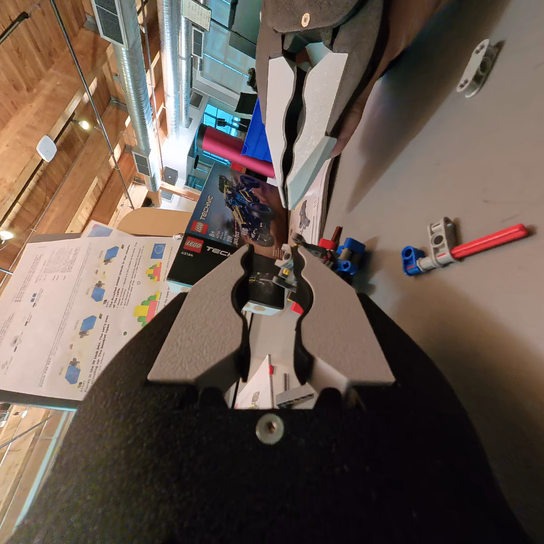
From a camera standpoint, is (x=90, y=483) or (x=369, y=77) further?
(x=369, y=77)

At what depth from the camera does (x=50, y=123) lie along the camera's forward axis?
2.883 m

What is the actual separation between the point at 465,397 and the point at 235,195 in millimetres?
350

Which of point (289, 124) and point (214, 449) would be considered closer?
point (214, 449)

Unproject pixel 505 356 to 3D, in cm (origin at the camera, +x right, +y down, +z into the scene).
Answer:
(8.2, 3.0, 8.0)

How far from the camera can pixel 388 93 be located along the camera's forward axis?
0.654 ft

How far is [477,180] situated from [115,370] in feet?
0.533

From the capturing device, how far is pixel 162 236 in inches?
17.17

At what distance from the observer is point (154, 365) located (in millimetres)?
67

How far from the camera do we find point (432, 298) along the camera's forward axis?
0.364ft

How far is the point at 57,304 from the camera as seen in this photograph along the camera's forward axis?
0.418 meters

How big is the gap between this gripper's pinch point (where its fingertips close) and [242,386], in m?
0.298

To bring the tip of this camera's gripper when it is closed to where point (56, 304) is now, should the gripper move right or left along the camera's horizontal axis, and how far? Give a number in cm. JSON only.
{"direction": "left", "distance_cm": 39.5}

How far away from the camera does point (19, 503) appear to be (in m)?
4.201

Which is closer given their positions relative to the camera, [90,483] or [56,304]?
[90,483]

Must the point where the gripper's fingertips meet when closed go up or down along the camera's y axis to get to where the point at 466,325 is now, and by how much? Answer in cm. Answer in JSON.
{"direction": "down", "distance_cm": 3.7}

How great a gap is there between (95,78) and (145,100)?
28.18 inches

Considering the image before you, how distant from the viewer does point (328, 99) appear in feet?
0.470

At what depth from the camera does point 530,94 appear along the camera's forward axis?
95mm

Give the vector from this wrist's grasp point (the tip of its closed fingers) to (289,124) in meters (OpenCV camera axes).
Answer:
(0.013, -0.096, 0.018)

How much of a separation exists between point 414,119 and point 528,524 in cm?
20.3

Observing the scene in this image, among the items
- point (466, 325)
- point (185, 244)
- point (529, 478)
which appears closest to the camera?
point (529, 478)

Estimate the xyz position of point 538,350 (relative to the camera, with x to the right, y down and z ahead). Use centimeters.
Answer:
(8.5, 2.5, 7.3)

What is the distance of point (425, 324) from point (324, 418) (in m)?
0.086

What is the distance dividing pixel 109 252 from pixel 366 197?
463mm

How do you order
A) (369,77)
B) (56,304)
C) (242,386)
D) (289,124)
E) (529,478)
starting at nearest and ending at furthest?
(529,478)
(369,77)
(289,124)
(242,386)
(56,304)

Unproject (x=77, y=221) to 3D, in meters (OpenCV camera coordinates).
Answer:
(-3.857, -1.010, 4.533)
